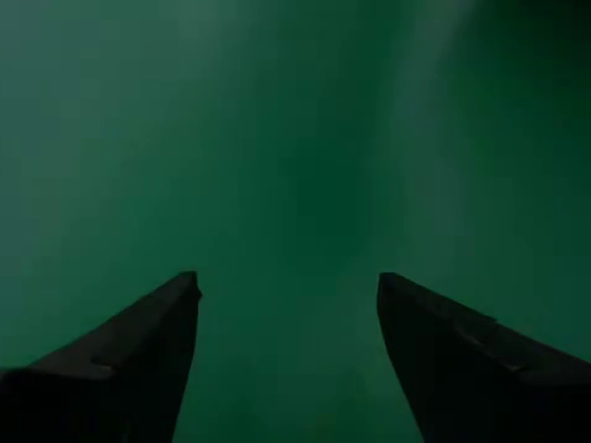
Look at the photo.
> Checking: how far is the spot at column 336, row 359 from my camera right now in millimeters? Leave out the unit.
158
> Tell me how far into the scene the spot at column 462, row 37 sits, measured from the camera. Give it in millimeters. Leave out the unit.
264
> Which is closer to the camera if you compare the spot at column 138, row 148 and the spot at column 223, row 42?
spot at column 138, row 148
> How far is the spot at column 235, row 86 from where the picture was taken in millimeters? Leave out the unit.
243
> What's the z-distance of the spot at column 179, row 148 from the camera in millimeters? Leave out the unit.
218
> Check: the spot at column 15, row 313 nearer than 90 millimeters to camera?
No.
